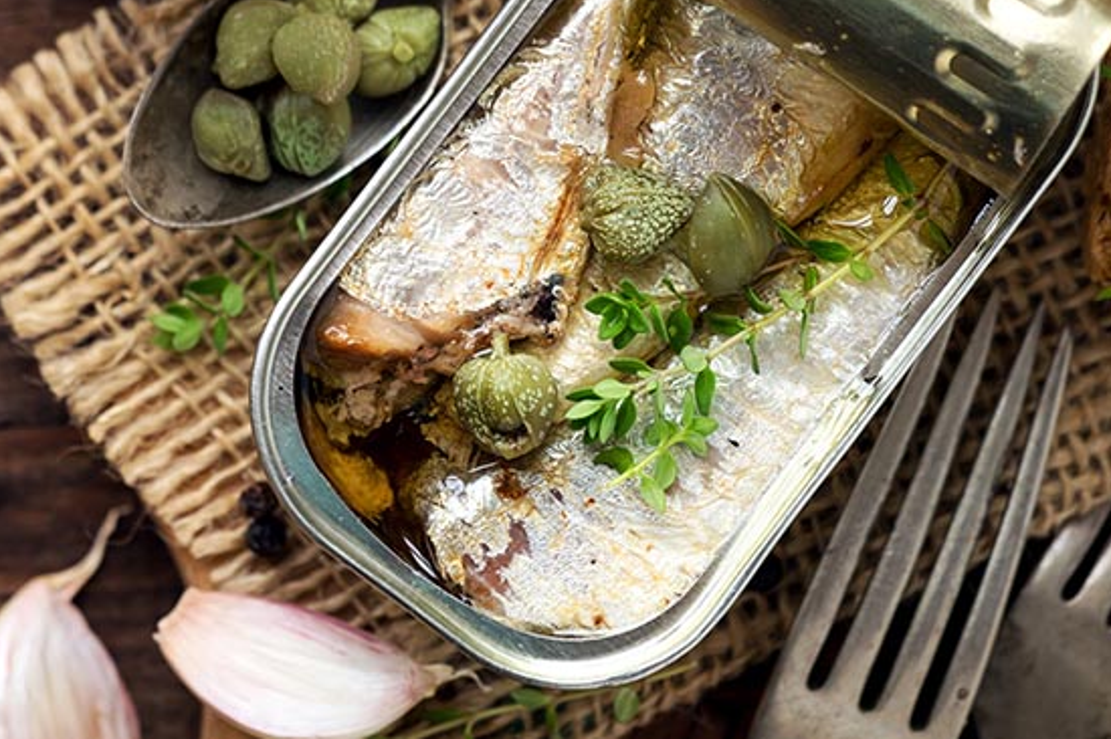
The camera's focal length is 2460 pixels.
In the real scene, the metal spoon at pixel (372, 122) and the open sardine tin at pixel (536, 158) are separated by 2.9 centimetres, point to point.
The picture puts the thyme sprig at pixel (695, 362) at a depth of 27.2 centimetres.
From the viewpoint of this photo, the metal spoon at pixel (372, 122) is 30.8 centimetres away.
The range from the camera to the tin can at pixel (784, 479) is 28.2 centimetres.
